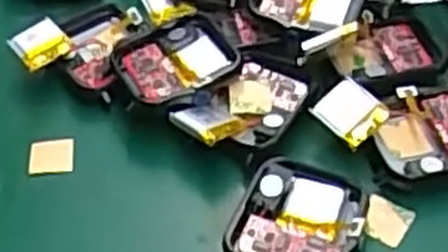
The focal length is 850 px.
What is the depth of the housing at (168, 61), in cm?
31.5
